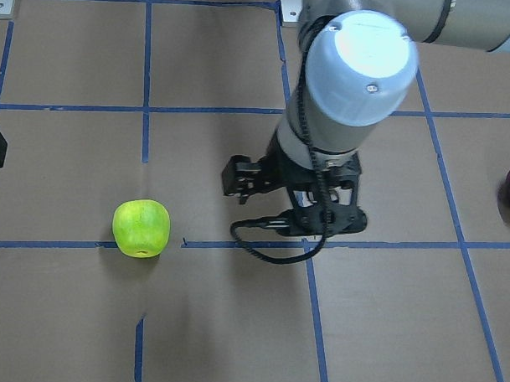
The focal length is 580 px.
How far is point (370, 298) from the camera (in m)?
0.829
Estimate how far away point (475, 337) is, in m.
0.805
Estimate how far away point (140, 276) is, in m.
0.828
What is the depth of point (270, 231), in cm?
87.1
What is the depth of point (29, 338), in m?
0.779
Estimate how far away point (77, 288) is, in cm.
81.9
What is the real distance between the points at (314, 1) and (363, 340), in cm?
49.6
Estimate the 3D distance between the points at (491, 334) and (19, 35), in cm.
88.7
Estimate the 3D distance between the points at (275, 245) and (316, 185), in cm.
12.2
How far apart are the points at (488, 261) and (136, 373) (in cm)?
53.8
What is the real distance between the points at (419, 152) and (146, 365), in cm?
54.7
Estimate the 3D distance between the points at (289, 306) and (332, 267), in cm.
8.8
